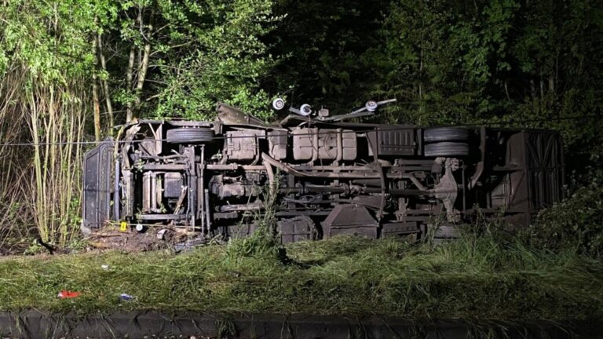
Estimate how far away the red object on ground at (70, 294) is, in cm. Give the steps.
Edge pixels: (57, 294), (80, 294)
Real size ≈ 25.6 cm
Size in pixels = 80 − 57 = 23 px
Focal length ≈ 530 px
Depth = focal length × real size / size in pixels = 530 × 25.6 / 23 = 589.9 cm
